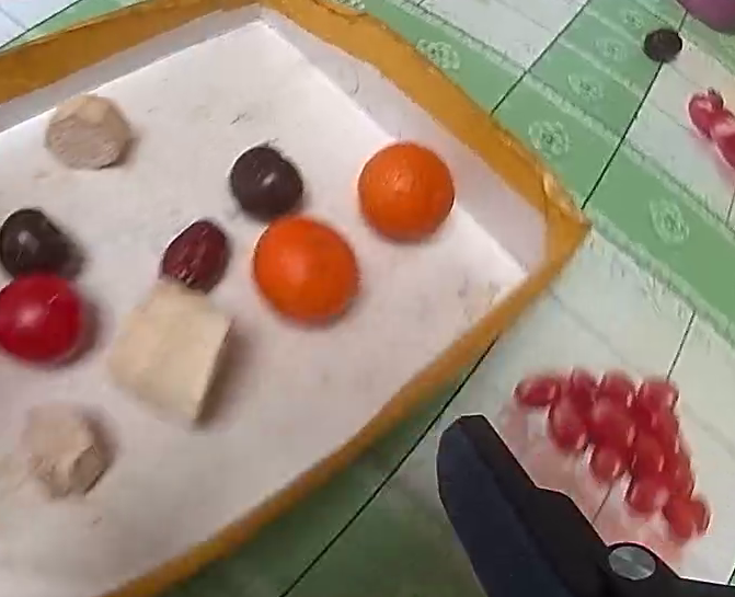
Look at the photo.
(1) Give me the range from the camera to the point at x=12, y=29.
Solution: 27.3 cm
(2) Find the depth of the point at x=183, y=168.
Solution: 24.9 cm
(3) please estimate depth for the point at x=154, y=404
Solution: 20.2 cm
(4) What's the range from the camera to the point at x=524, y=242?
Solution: 24.8 cm
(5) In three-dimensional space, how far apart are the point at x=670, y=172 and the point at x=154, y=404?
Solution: 26.0 cm
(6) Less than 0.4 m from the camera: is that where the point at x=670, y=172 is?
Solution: Yes
